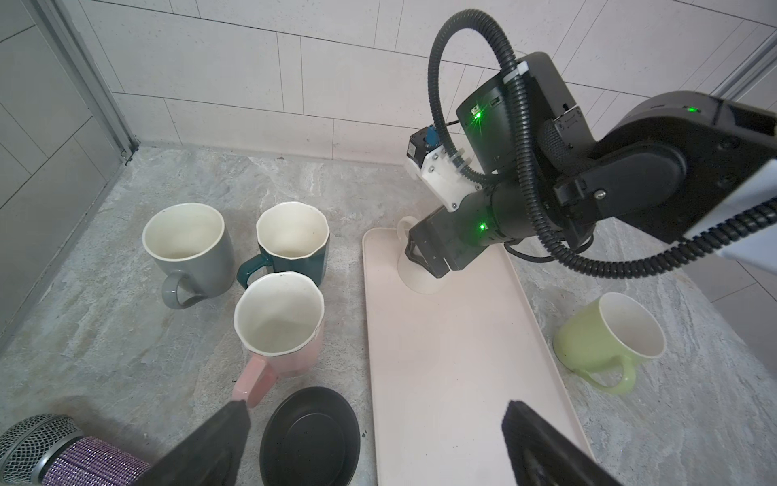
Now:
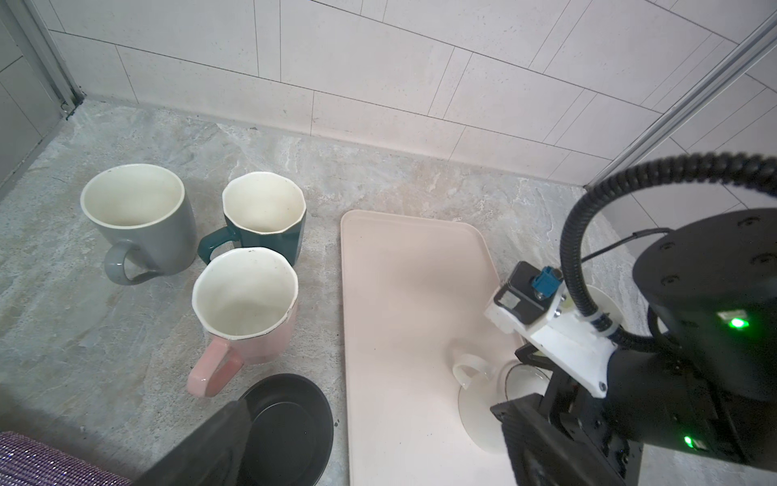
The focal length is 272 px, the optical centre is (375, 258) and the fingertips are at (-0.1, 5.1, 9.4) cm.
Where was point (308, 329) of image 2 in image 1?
[335, 344]
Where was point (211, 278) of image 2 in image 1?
[249, 301]
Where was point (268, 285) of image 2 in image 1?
[298, 305]
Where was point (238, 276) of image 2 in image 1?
[272, 298]
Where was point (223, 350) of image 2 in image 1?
[261, 366]
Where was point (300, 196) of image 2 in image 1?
[324, 221]
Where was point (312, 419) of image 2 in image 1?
[340, 429]
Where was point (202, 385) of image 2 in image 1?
[244, 397]
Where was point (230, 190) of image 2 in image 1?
[262, 221]
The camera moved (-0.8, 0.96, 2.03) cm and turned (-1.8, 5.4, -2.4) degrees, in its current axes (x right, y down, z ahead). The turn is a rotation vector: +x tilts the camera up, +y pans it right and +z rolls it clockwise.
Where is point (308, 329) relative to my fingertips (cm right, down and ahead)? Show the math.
Same point in image 1: (335, 344)
Lens distortion: small
Corrected for the turn = (335, 344) rotated by (1.8, -5.4, 2.4) degrees = (305, 334)
Parallax in y = 334 - 329 = 5 px, too small to triangulate
Depth ≈ 34.3 cm
Right of the camera ≈ -8.4 cm
Down from the camera ≈ 8.4 cm
Offset = (right, down, depth) - fingertips = (-8.4, 8.4, 34.3) - (-0.1, 5.1, 9.4) = (-8.3, 3.3, 24.9) cm
Between the fingers? no
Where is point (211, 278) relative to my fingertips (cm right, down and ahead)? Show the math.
Same point in image 1: (249, 301)
Lens distortion: small, but non-square pixels can throw off triangulation
Depth ≈ 23.5 cm
Right of the camera ≈ -14.1 cm
Down from the camera ≈ 1.5 cm
Offset = (right, down, depth) - fingertips = (-14.1, 1.5, 23.5) - (-0.1, 5.1, 9.4) = (-14.0, -3.6, 14.1) cm
Between the fingers? no
